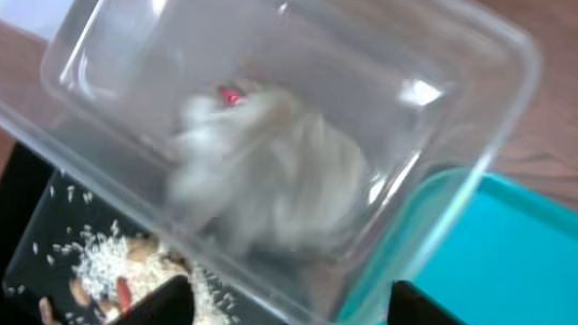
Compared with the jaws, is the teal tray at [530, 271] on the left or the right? right
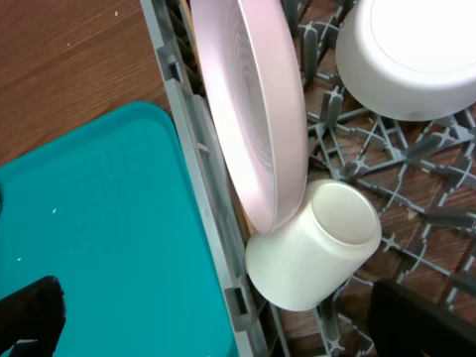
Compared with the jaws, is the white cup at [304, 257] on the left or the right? right
